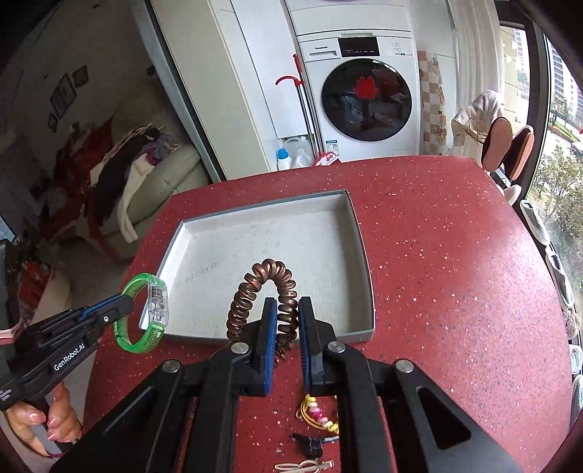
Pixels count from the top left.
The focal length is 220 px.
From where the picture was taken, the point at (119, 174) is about 89.1 cm away.
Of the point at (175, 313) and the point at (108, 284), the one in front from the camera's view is the point at (175, 313).
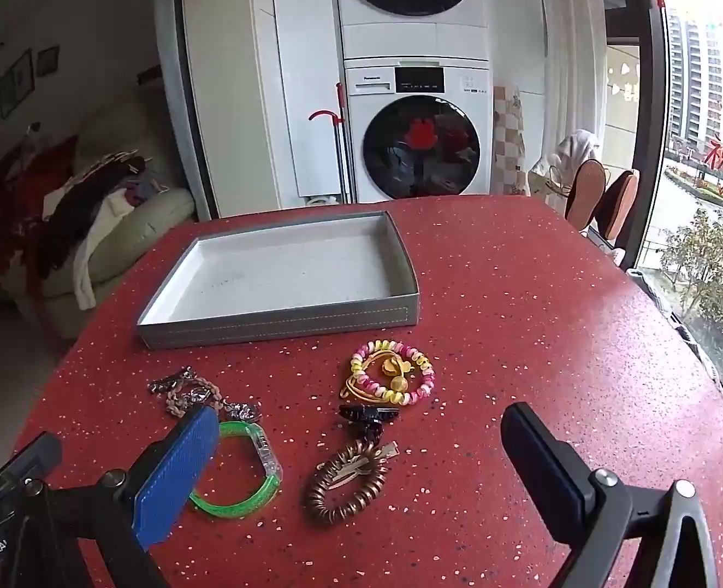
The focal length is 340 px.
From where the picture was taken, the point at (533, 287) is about 35.2 cm away.
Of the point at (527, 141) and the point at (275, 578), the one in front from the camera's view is the point at (275, 578).
